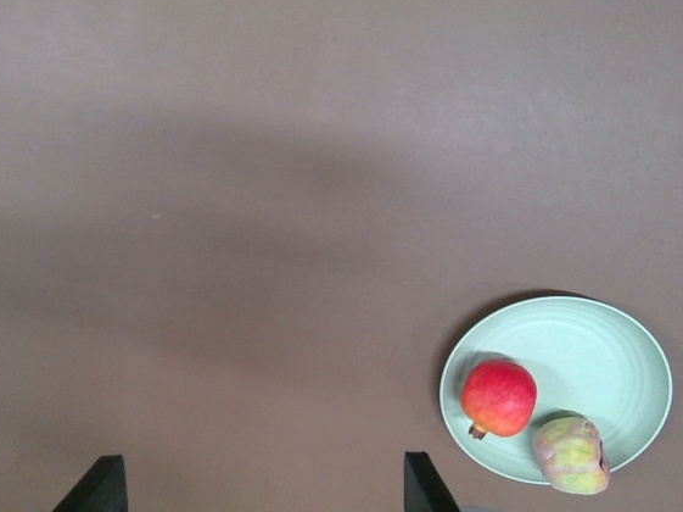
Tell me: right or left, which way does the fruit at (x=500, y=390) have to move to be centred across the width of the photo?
Left.

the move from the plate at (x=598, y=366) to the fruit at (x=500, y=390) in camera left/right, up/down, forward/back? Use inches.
4.7 inches to the left, 0.7 inches down and 1.3 inches back.

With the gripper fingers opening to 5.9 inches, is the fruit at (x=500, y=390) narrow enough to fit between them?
Yes.

